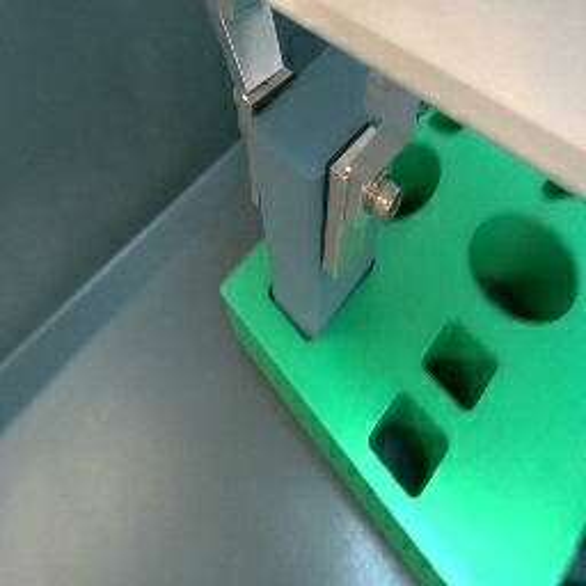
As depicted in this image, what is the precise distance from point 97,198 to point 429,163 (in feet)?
0.740

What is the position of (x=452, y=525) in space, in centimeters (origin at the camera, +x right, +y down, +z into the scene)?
(6.7, 7.1, 14.3)

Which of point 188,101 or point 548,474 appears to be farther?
point 188,101

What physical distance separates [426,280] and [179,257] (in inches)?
6.91

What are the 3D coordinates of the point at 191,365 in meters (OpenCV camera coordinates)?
(-0.063, 0.036, 0.235)

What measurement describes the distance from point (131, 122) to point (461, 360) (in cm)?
23.7

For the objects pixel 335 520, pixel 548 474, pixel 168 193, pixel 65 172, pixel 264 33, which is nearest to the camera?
pixel 264 33

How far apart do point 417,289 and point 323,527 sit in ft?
0.353

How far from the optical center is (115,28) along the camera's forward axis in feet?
0.706

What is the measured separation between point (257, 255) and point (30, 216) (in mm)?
150

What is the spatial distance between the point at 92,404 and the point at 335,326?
16.4 cm

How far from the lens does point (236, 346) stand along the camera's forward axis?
0.777 feet

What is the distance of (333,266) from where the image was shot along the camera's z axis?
137mm

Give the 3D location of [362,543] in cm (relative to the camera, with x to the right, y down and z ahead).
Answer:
(4.0, 9.9, 18.6)

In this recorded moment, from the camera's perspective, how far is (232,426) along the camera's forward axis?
217 mm

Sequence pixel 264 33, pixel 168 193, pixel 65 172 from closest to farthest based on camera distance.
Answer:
pixel 264 33 → pixel 65 172 → pixel 168 193

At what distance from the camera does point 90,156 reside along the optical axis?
236 millimetres

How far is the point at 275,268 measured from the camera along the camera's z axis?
6.59 inches

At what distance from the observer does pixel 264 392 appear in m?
0.223

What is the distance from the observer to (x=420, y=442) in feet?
0.603

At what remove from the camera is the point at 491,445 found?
153 millimetres

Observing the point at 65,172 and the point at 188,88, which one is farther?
the point at 188,88
